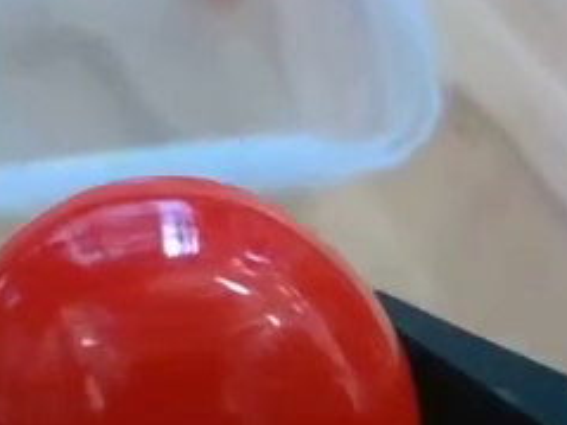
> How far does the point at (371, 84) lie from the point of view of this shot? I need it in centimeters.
approx. 31.1 cm
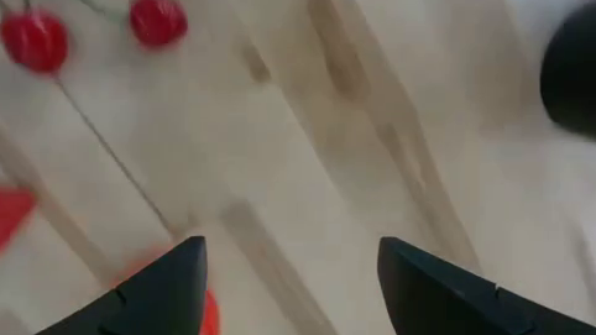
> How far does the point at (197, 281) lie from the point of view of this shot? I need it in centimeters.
approx. 8.9 cm
